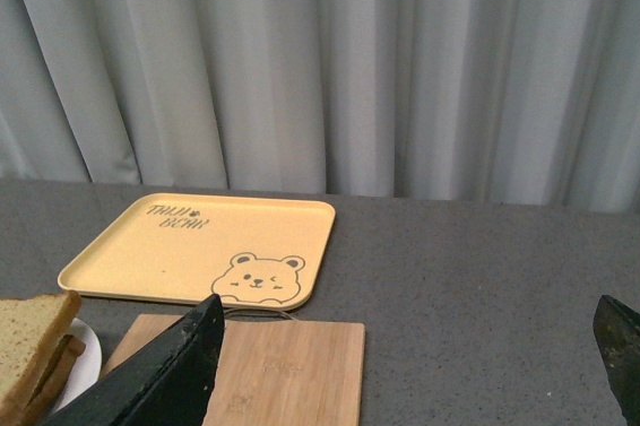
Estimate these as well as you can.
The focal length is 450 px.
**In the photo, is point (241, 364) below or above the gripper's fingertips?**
below

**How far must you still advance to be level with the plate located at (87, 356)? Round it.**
roughly 8 inches

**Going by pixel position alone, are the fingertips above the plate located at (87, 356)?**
yes

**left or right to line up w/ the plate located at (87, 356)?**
left

